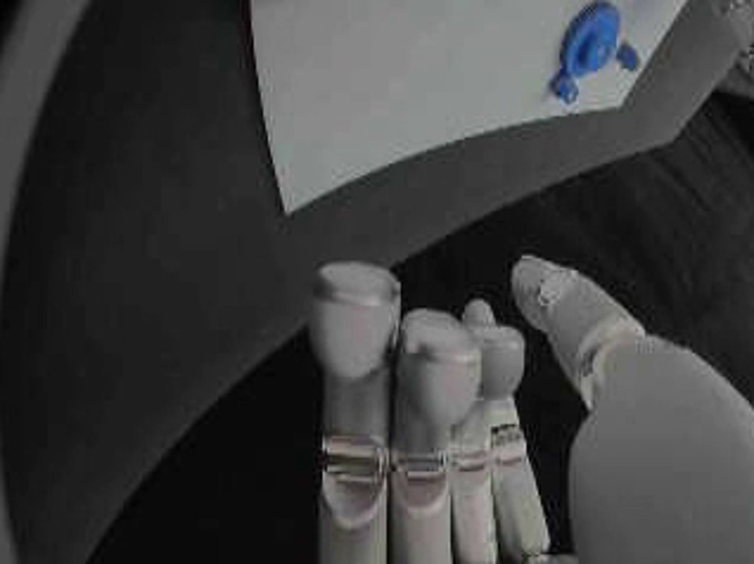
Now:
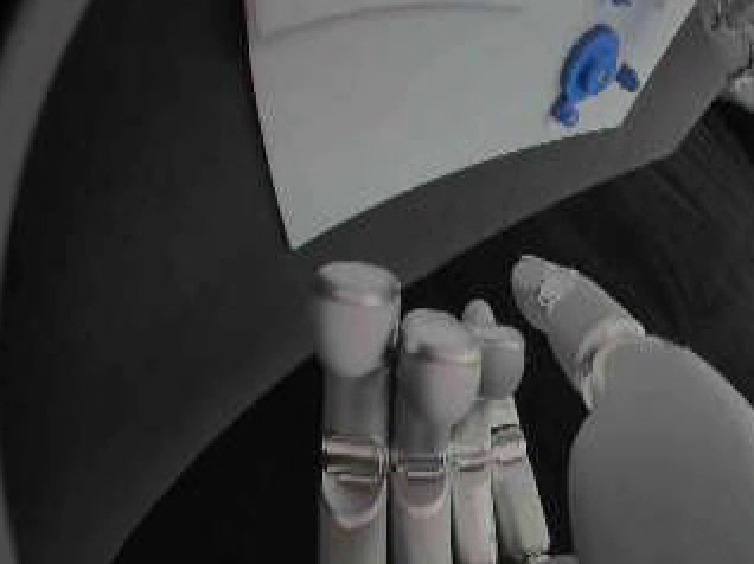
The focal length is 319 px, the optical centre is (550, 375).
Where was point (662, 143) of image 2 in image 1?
[663, 128]
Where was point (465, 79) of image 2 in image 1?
[465, 47]
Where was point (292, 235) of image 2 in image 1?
[288, 200]
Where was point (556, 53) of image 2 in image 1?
[555, 27]
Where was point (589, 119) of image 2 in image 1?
[588, 97]
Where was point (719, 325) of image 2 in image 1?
[718, 318]
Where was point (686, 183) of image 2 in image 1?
[687, 175]
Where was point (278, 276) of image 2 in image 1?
[273, 246]
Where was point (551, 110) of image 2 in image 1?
[550, 85]
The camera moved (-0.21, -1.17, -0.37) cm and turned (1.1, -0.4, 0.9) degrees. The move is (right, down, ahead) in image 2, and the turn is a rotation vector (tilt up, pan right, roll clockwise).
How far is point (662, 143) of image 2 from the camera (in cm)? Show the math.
Match in image 1: (663, 128)
Lens distortion: too large to triangulate
Depth ~ 58.4 cm
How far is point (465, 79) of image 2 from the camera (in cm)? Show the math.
Match in image 1: (465, 47)
Lens distortion: too large to triangulate
Depth ~ 15.8 cm
